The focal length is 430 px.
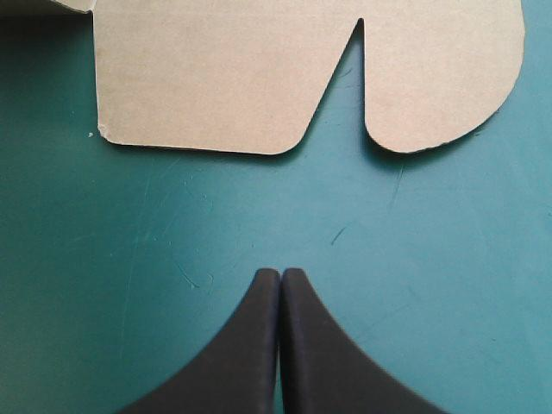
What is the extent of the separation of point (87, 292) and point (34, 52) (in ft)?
0.553

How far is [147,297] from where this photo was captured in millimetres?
223

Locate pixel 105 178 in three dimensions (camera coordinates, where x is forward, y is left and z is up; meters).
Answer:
(0.249, 0.098, 0.005)

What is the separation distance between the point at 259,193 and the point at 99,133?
4.18 inches

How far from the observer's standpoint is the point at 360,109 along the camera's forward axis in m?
0.248

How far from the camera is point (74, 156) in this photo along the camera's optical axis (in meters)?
0.255

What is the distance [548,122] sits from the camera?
22.4 centimetres

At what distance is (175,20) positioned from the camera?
26.8cm

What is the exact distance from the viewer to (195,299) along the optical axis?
220 mm

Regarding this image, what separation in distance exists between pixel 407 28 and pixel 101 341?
23.4 cm

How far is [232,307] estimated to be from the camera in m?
0.217

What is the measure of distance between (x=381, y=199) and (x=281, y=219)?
55 mm

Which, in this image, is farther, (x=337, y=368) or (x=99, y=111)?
(x=99, y=111)

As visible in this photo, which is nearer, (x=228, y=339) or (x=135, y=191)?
(x=228, y=339)

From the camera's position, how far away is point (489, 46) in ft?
0.769

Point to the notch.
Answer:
(360, 35)

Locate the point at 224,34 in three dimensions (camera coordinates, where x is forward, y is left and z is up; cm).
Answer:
(26.0, 3.1, 9.3)
